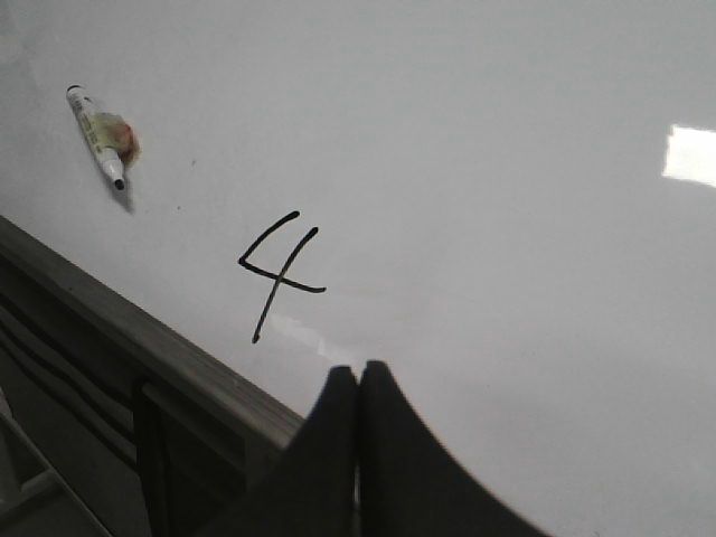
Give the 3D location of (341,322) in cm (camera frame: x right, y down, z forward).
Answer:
(-1.1, 3.4, 28.6)

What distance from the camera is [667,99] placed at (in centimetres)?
24.9

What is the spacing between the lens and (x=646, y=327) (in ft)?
0.730

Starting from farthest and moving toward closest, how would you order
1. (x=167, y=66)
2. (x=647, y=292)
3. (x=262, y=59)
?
1. (x=167, y=66)
2. (x=262, y=59)
3. (x=647, y=292)

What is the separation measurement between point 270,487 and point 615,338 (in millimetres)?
193

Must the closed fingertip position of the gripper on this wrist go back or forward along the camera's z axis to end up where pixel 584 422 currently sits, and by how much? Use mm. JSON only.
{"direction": "forward", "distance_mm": 104}

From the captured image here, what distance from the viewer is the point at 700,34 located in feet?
0.822

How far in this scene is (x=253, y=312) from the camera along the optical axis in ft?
1.033

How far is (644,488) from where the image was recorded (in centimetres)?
20.5

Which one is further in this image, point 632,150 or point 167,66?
point 167,66

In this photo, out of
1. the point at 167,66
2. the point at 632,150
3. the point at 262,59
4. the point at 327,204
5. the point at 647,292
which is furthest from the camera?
the point at 167,66

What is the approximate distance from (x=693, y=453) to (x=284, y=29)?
1.128 ft

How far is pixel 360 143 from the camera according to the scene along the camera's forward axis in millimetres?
320

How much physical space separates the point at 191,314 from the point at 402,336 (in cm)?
14.2

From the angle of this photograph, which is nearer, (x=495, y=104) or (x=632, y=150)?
(x=632, y=150)

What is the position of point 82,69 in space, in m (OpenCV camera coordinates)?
(-0.253, -0.169, 0.499)

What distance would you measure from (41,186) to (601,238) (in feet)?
1.436

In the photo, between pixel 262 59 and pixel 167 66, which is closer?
pixel 262 59

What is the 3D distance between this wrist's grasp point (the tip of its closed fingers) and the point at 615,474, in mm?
143

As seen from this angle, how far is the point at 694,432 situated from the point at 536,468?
59 mm

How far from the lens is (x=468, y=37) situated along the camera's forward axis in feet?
1.015

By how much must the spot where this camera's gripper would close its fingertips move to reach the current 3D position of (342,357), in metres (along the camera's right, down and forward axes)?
(-0.011, 0.019, 0.161)

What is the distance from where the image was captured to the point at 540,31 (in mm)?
289

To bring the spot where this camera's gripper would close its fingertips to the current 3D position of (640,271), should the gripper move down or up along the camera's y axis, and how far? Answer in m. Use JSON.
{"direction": "up", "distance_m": 0.026}

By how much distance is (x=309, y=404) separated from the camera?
0.278 metres

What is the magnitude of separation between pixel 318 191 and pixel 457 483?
26.3cm

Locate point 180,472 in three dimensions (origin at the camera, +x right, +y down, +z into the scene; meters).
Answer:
(-0.165, 0.196, 0.500)
